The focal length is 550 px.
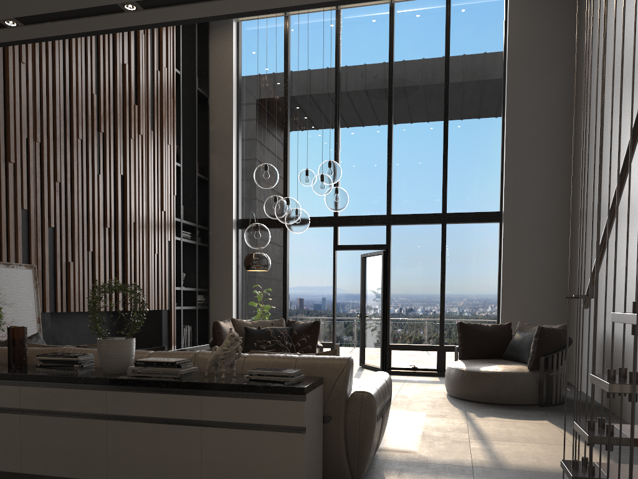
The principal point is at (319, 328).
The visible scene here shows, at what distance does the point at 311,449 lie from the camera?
9.55ft

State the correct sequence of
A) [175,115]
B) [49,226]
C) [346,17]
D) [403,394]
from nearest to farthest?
[49,226] < [403,394] < [175,115] < [346,17]

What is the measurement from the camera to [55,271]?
17.8 ft

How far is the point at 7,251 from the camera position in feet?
15.9

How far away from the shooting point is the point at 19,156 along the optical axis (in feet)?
16.2

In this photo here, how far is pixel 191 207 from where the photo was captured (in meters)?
8.72

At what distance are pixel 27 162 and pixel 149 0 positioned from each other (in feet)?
9.62

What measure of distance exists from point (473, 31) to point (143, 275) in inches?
241

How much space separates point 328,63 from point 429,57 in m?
1.61

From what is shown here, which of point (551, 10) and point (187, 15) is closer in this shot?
point (187, 15)

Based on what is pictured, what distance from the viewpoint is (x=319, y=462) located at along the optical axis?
3.11 meters

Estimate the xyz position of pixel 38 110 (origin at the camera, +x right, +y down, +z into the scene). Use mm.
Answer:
(-2641, -2057, 5143)

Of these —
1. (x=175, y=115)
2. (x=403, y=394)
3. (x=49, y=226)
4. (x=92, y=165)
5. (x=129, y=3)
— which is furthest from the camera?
(x=175, y=115)

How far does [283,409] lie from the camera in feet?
9.19

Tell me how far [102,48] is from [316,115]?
375 cm

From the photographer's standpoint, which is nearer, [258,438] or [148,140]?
[258,438]

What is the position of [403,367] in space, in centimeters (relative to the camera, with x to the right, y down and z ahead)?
(136, 62, 876)

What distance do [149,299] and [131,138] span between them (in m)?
1.99

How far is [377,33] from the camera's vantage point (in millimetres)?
8639

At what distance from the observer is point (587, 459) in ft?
7.63

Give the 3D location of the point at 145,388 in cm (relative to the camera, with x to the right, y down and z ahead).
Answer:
(-95, 33, 298)

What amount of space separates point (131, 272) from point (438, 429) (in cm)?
415

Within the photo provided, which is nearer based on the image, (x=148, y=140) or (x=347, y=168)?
(x=148, y=140)
